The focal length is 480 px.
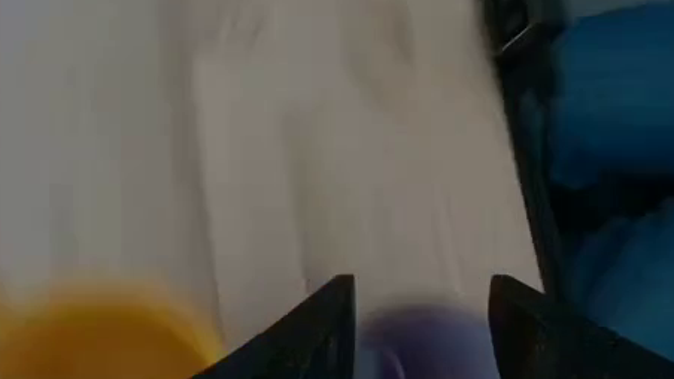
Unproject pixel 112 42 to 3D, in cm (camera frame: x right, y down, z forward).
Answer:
(-12.3, -8.1, 28.5)

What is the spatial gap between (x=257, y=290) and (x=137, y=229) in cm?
6.9

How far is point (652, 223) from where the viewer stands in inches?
19.75

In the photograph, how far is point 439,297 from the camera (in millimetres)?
282

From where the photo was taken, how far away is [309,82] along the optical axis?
30.2cm

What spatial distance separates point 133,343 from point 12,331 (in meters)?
0.051

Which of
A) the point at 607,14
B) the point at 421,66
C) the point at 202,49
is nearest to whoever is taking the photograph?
the point at 202,49

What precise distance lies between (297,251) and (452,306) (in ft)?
0.322

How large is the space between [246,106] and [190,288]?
108 millimetres

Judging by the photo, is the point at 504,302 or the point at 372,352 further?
the point at 372,352

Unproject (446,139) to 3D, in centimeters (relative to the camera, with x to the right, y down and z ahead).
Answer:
(7.2, -3.2, 31.1)

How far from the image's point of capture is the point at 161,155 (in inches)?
10.74

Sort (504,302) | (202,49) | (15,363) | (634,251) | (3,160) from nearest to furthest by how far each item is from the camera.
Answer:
(504,302), (15,363), (3,160), (202,49), (634,251)

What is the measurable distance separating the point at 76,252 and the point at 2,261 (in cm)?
3.1

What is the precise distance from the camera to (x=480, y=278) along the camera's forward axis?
0.290 m

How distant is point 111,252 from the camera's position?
0.254 meters

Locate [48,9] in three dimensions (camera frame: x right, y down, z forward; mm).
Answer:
(-155, -96, 282)

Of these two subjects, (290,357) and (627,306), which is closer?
(290,357)

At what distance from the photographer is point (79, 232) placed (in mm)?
254

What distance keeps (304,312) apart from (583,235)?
52.0 cm

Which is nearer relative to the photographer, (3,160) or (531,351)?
(531,351)

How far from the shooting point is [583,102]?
46.9cm

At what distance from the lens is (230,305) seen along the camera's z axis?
10.16 inches
